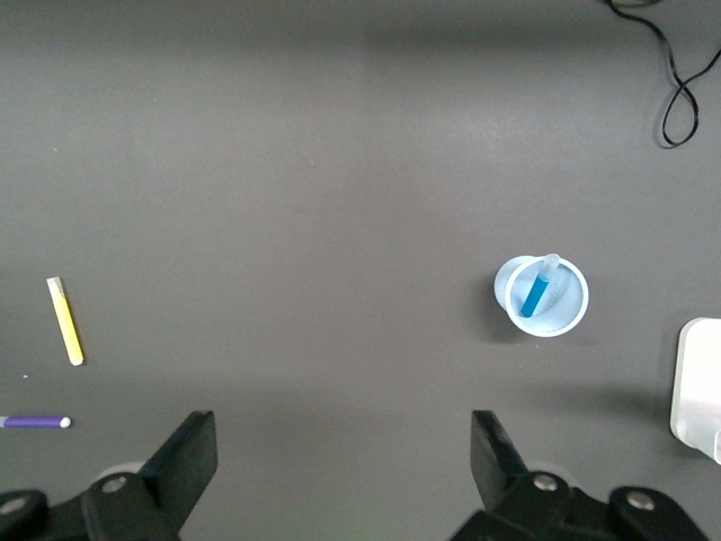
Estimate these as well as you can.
[request] Compared with pixel (161, 94), is pixel (162, 481) farther from the camera?
[reply] no
[request] Is the camera closer to pixel (517, 476) than to pixel (537, 241)?
[reply] yes
[request] So is pixel (104, 72) further from the camera than 40 centimetres, would you say?
[reply] yes
[request] How far is pixel (241, 461) from where the picture was taken? A rough figure will do. Say it as you would aloud.
[reply] sixty-three centimetres
[request] How far does pixel (278, 108) lie from the point of view of this shot? A rough figure will do. Say it as you would aloud.
[reply] fifty-nine centimetres
